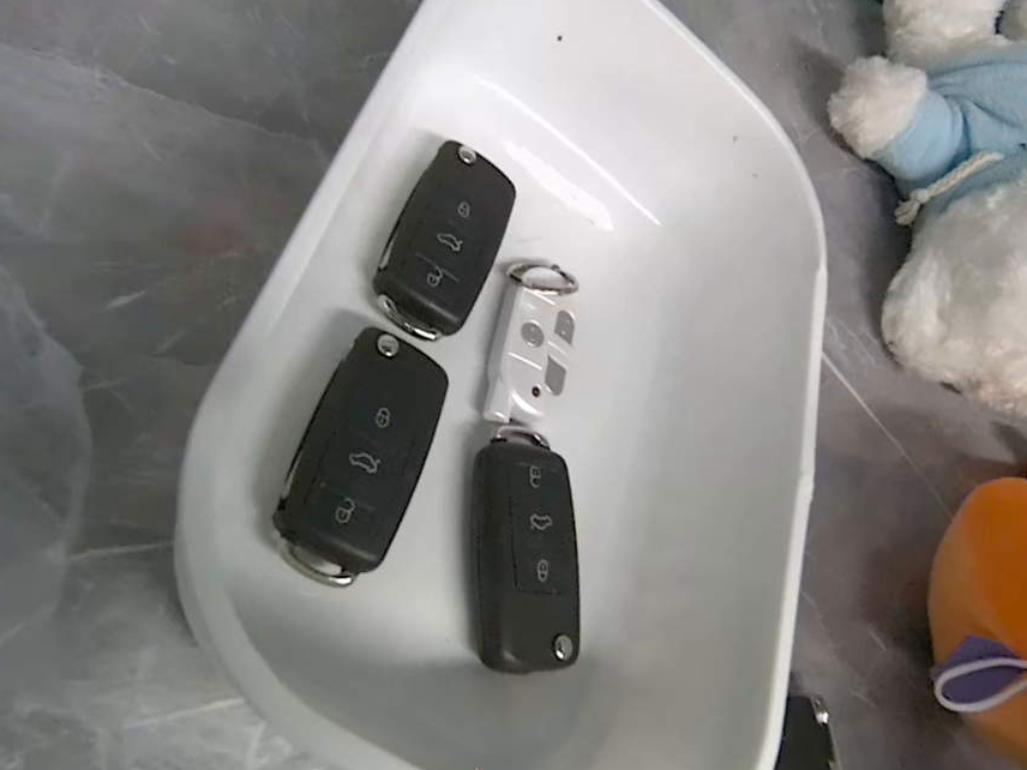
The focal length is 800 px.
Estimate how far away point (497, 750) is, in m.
0.234
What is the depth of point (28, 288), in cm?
20.6
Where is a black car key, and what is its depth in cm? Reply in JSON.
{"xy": [440, 248], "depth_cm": 25.7}
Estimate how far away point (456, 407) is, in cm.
26.1
